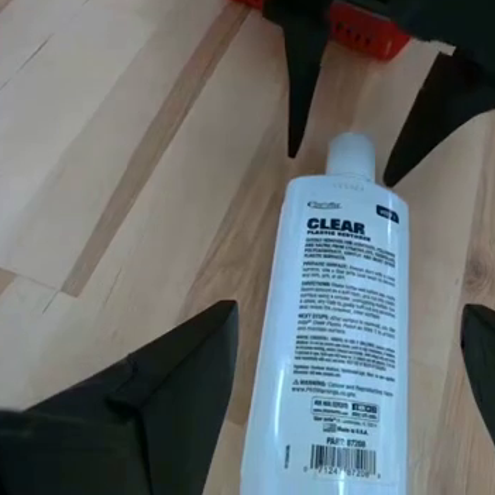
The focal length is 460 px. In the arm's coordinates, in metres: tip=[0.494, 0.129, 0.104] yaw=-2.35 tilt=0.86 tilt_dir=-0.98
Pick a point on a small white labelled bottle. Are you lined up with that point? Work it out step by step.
Small white labelled bottle: pixel (327, 419)
Going straight down, the gripper lands at: (285, 387)
Gap right in the image ≈ 0.017 m
Gap up in the image ≈ -0.013 m
Image right, in the arm's axes = (cos(yaw), sin(yaw)) = (cos(-2.35), sin(-2.35)) = (-0.703, -0.711)
Image up, in the arm's axes = (-sin(yaw), cos(yaw)) = (0.711, -0.703)
Move = gap right × image right + gap up × image up = 0.017 × (-0.703, -0.711) + (-0.013) × (0.711, -0.703) = (-0.021, -0.003) m
Goal = tip + move = (0.494, 0.129) + (-0.021, -0.003) = (0.473, 0.126) m
Length of the move = √((-0.021)² + (-0.003)²) = 0.021 m
Lined up (within 0.02 m)? 0.021 ≥ 0.02, so no
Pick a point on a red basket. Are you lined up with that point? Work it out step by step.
Red basket: pixel (368, 34)
Going straight down, the gripper lands at: (285, 387)
Gap right in the image ≈ 0.049 m
Gap up in the image ≈ 0.225 m
Image right, in the arm's axes = (cos(yaw), sin(yaw)) = (cos(-2.35), sin(-2.35)) = (-0.703, -0.711)
Image up, in the arm's axes = (-sin(yaw), cos(yaw)) = (0.711, -0.703)
Move = gap right × image right + gap up × image up = 0.049 × (-0.703, -0.711) + 0.225 × (0.711, -0.703) = (0.126, -0.193) m
Goal = tip + move = (0.494, 0.129) + (0.126, -0.193) = (0.620, -0.064) m
Length of the move = √(0.126² + (-0.193)²) = 0.230 m
Lined up (within 0.02 m)? 0.230 ≥ 0.02, so no
